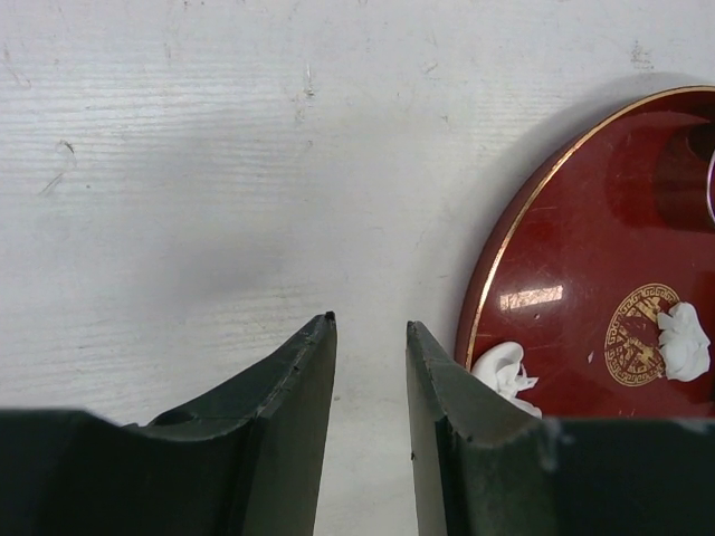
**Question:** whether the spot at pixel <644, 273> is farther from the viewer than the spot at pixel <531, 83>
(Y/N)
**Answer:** Y

